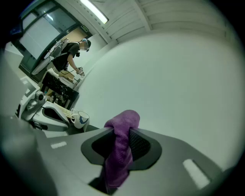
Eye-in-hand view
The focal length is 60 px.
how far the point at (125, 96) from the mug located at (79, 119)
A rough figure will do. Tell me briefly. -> Somewhere around 29 centimetres.
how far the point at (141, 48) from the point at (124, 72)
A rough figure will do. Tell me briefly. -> Somewhere around 39 centimetres.
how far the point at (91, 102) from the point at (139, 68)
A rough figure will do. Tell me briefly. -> Somewhere around 41 centimetres.
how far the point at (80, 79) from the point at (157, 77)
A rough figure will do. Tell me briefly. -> Somewhere around 132 centimetres.
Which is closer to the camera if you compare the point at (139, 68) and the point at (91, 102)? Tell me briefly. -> The point at (139, 68) is in front.
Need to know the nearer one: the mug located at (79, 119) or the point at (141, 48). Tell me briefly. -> The mug located at (79, 119) is closer to the camera.
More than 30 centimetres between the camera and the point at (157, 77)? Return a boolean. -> false
